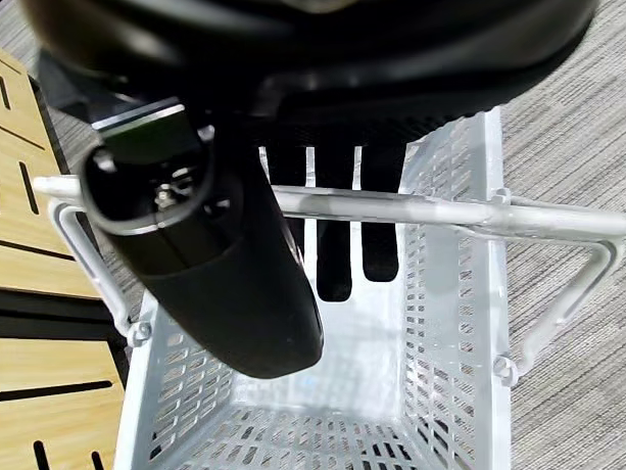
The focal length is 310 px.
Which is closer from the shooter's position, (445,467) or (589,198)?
(445,467)

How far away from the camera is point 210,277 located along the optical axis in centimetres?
6.3

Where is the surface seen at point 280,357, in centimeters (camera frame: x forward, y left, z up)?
(8.8, 0.9, -3.6)

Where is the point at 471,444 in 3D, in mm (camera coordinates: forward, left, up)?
(217, -114, -152)

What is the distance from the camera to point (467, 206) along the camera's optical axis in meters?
0.100

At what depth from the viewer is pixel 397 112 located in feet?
0.202

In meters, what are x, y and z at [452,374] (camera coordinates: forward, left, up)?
(0.258, -0.119, -0.119)

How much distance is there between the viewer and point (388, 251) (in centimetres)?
12.7

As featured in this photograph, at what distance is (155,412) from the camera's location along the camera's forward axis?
245 millimetres

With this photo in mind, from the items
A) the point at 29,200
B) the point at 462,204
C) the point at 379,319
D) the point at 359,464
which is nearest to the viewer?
the point at 462,204

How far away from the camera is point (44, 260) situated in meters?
0.748

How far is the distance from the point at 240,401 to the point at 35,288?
59.9 centimetres

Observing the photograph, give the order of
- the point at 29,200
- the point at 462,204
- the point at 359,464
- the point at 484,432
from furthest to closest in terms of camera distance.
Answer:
the point at 29,200, the point at 359,464, the point at 484,432, the point at 462,204

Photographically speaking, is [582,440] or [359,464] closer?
[359,464]

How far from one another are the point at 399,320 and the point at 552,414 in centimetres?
37.6

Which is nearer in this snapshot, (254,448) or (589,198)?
(254,448)

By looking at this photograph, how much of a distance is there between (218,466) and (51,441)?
1.489ft

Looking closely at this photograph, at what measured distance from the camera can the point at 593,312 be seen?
21.75 inches

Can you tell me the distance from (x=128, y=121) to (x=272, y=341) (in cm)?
6.0

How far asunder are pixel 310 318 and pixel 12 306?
0.806m

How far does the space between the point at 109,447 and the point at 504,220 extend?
77.7cm

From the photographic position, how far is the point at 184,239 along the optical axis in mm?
57

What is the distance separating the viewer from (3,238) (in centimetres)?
69.6
